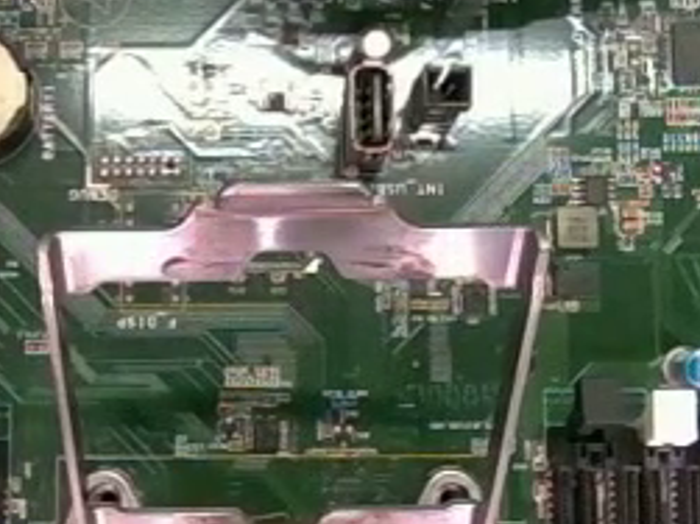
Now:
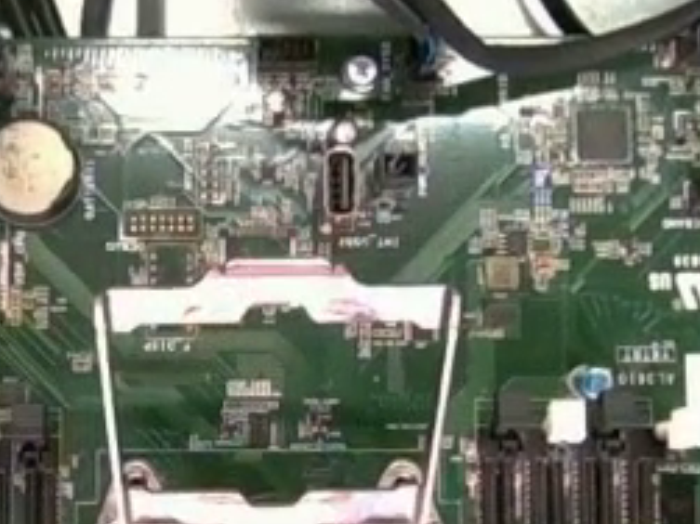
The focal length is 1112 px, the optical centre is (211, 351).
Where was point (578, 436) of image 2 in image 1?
[687, 437]
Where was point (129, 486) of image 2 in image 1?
[96, 503]
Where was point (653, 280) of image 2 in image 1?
out of view
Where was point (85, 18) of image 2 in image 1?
out of view
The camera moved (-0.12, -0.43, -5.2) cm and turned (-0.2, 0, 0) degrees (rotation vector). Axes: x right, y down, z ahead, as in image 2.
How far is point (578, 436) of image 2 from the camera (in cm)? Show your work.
In image 1: (687, 437)
Lens distortion: small
Without the rotation = (687, 437) rotated by (0.2, 0, 0) degrees = (687, 433)
Shift in x = 687 − 578 = 109 px
Pixels from centre = 687 − 211 = 476 px
Depth = (focal length × move right − pixels from centre × move ahead) ÷ shift = (1112 × (-0.12) − 476 × (-5.2)) ÷ 109 = (-133.44 − (-2475.2)) ÷ 109 = 2341.76 ÷ 109 = 21.5 cm
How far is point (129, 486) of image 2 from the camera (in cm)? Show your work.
In image 1: (96, 503)
Lens distortion: small
Without the rotation = (96, 503) rotated by (0.2, 0, 0) degrees = (96, 499)
Shift in x = 96 − 129 = -33 px
Pixels from centre = 96 − 211 = -115 px
Depth = (focal length × move right − pixels from centre × move ahead) ÷ shift = (1112 × (-0.12) − (-115) × (-5.2)) ÷ (-33) = (-133.44 − 598) ÷ (-33) = -731.44 ÷ (-33) = 22.2 cm
